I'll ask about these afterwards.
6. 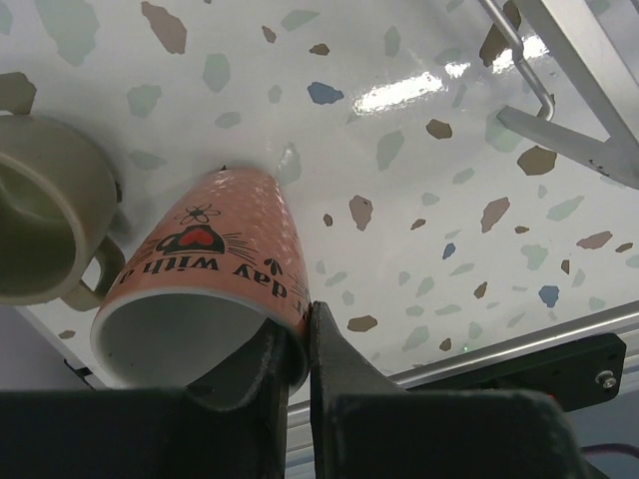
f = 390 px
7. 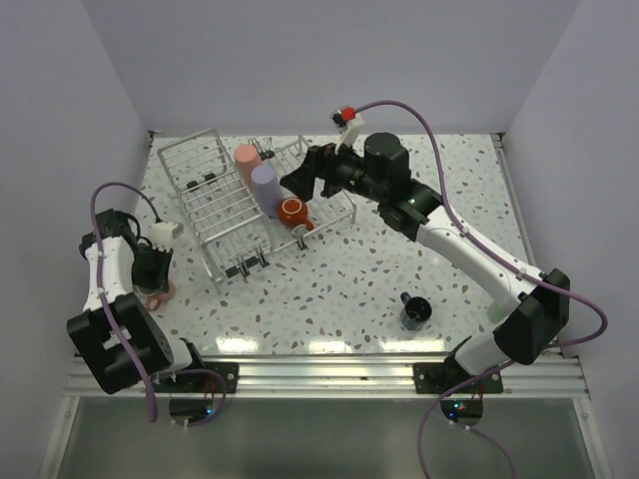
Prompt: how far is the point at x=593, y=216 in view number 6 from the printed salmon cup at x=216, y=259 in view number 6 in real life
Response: approximately 0.22 m

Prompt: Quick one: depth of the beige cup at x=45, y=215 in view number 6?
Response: approximately 0.18 m

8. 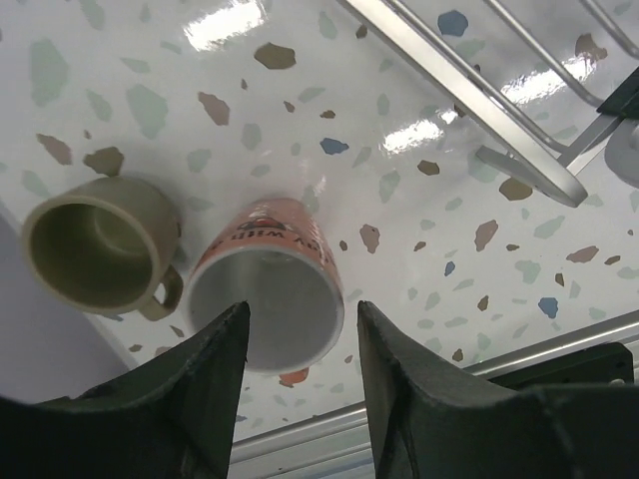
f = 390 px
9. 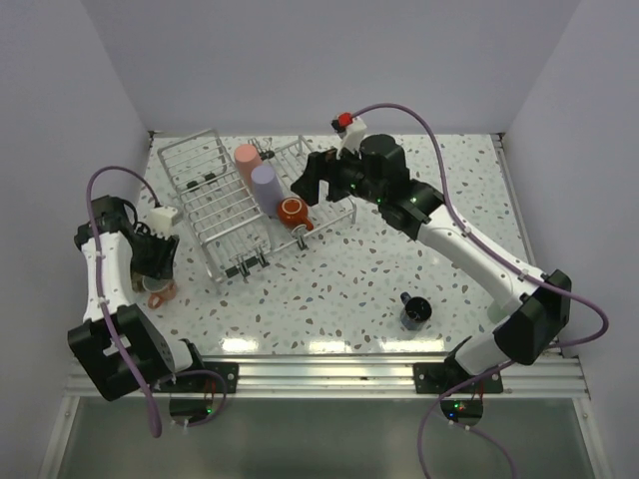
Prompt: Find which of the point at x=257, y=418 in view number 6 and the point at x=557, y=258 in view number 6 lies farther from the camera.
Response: the point at x=557, y=258 in view number 6

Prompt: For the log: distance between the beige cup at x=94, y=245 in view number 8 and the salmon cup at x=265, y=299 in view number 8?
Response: approximately 0.11 m

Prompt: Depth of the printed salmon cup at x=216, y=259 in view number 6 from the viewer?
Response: approximately 0.11 m

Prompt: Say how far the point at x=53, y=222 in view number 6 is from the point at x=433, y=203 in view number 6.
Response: approximately 0.19 m

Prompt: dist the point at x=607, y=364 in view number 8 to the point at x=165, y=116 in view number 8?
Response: approximately 0.35 m

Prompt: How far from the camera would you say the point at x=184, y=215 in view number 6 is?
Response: approximately 0.13 m

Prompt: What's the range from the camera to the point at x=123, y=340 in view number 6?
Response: approximately 0.13 m

